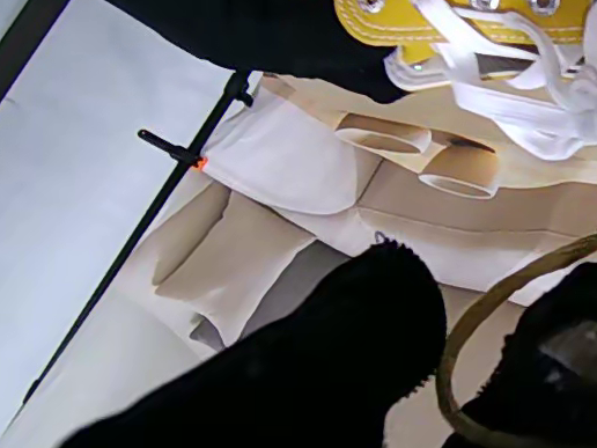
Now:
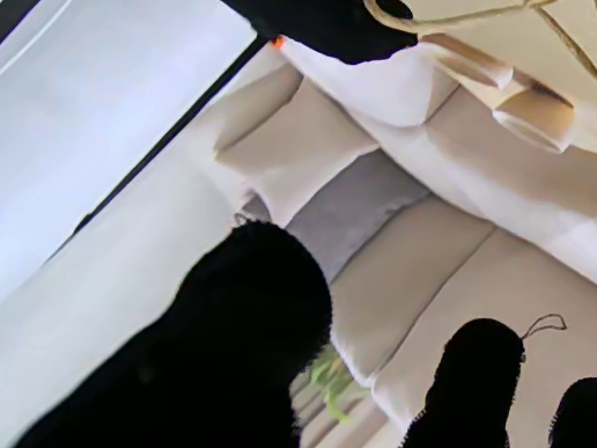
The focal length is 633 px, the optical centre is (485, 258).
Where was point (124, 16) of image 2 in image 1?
[41, 174]
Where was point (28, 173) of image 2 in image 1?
out of view
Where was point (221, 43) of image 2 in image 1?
[146, 179]
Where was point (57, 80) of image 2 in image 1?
out of view
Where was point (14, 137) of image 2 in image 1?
out of view
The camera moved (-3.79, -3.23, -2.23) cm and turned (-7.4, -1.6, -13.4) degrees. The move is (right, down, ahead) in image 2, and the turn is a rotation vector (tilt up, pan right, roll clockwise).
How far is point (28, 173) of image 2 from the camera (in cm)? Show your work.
Same point in image 1: out of view, so can't triangulate
Estimated depth ≈ 106.1 cm
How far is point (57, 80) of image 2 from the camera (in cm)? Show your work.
Same point in image 1: out of view, so can't triangulate
Estimated depth ≈ 100.5 cm
